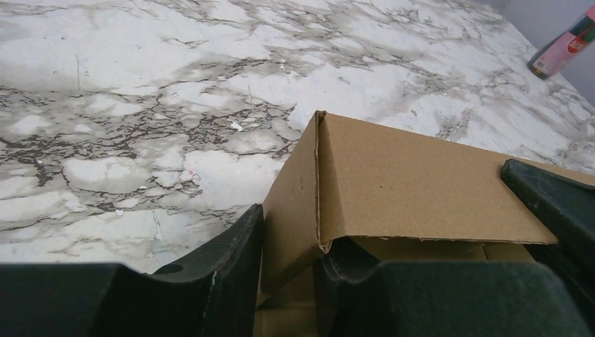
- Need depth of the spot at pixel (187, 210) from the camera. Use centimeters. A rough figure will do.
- 17 cm
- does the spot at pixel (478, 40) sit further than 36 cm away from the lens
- yes
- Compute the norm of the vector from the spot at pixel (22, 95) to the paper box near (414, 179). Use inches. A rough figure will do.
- 8 in
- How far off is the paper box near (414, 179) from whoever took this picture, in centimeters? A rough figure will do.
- 10 cm
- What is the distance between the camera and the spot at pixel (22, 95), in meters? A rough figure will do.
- 0.17 m
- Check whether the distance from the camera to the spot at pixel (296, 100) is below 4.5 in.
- no
